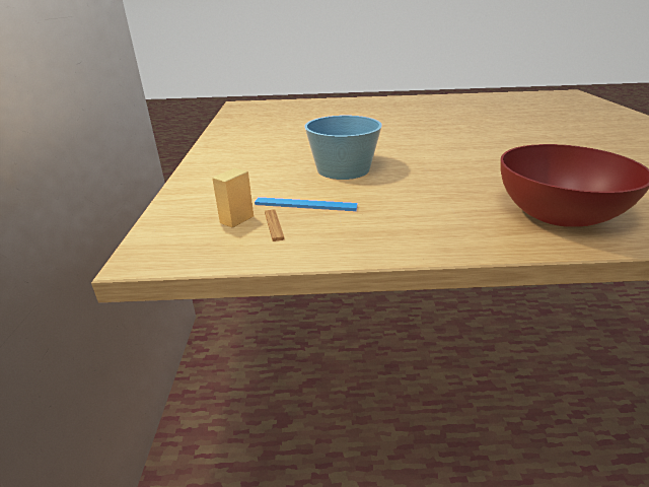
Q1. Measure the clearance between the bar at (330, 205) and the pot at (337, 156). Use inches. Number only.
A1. 3.5

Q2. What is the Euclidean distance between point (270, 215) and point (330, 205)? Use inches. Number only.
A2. 3.3

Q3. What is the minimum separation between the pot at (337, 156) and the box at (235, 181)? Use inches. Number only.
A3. 5.8

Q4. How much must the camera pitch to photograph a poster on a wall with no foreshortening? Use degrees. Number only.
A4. 31

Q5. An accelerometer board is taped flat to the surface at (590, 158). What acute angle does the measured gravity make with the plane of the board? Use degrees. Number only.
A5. 13

